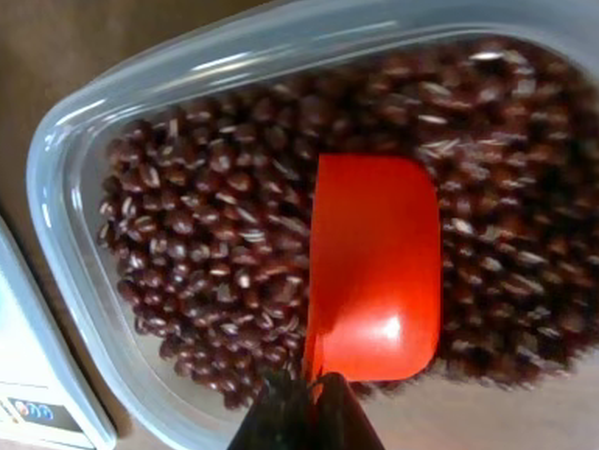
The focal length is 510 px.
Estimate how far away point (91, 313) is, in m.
0.150
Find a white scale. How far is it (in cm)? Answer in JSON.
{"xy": [2, 366], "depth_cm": 31.1}
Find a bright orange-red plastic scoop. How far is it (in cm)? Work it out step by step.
Location: (372, 335)
Edges: (371, 379), (379, 157)
Apparent size = √((379 - 371)² + (379 - 157)²) = 222 px
Physical size ≈ 5.2 cm
Depth = focal length × physical size / apparent size = 510 × 5.2 / 222 = 11.9 cm
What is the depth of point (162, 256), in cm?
14.7
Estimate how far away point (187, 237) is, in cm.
14.3
